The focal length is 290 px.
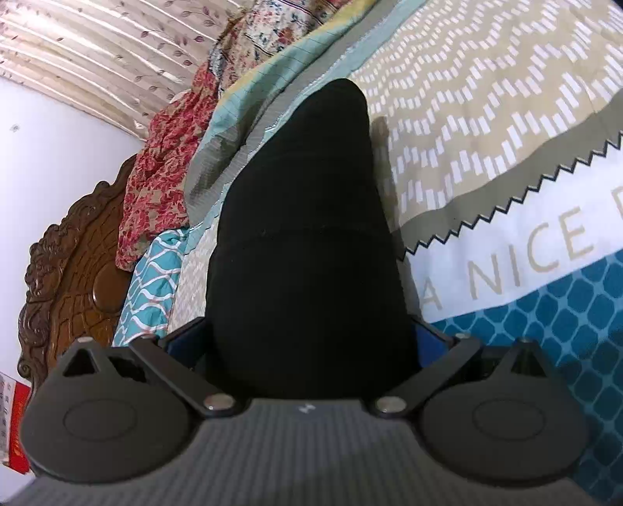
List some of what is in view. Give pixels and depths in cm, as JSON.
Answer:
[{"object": "carved wooden headboard", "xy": [74, 265], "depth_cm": 81.9}]

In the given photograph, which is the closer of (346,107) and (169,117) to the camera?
(346,107)

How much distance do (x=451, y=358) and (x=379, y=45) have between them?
0.36 metres

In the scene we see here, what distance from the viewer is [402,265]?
14.5cm

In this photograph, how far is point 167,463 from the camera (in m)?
0.04

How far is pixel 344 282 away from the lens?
0.355 feet

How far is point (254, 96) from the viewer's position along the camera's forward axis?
1.899ft

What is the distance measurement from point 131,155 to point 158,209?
0.70 metres

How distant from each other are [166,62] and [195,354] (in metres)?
1.44

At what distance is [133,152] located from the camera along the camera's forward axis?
1310 millimetres

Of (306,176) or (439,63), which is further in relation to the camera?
(439,63)

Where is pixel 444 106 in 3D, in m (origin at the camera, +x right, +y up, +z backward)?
(0.096, 0.098, -0.167)

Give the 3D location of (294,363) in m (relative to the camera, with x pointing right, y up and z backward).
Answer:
(-0.003, -0.039, -0.094)

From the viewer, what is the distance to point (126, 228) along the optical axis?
0.96m

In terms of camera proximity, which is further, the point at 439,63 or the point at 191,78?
the point at 191,78

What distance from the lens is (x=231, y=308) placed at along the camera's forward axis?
11.3 cm

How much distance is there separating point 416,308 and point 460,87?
0.499 feet

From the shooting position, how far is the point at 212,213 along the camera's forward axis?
0.69 meters
